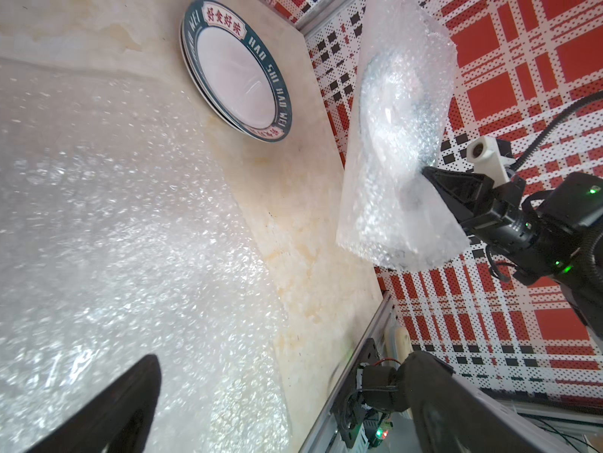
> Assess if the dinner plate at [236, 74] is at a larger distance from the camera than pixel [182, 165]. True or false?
True
